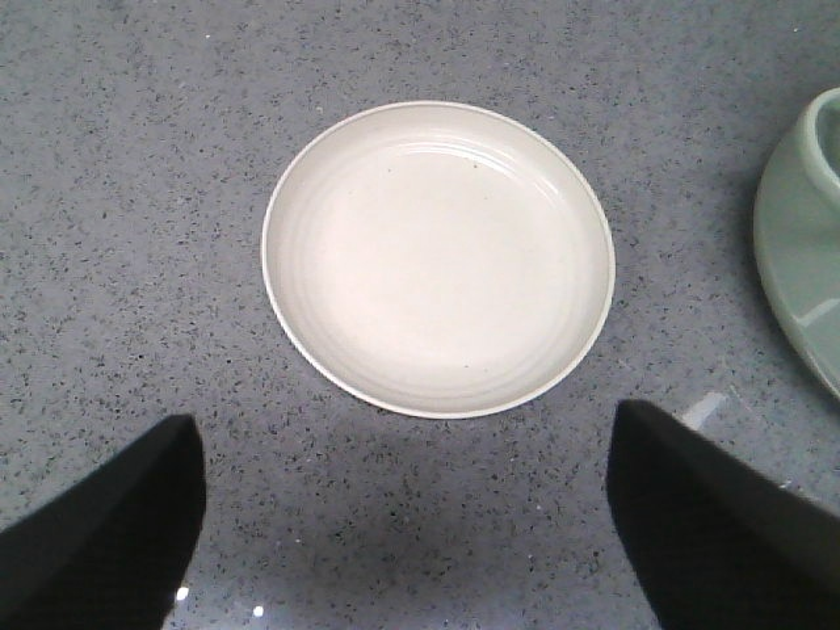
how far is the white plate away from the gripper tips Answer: roughly 26.3cm
